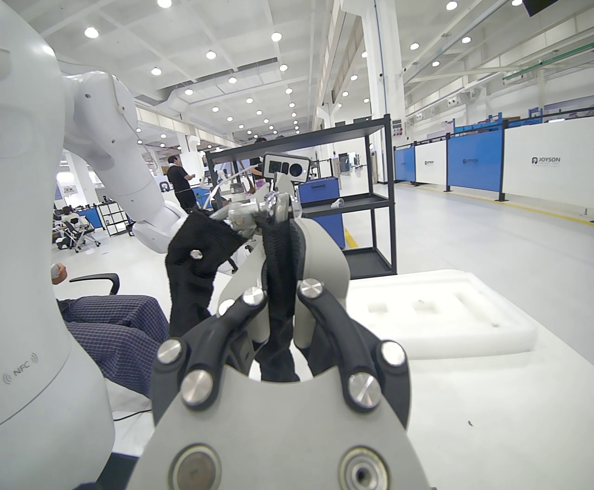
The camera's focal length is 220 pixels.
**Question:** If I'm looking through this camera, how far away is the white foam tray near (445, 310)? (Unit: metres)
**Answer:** 0.41

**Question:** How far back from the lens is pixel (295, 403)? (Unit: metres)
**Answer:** 0.06

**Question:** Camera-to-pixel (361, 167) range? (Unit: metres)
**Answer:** 5.03

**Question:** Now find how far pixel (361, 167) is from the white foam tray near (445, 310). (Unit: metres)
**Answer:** 5.12

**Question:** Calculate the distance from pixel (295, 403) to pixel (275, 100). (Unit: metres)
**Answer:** 7.30

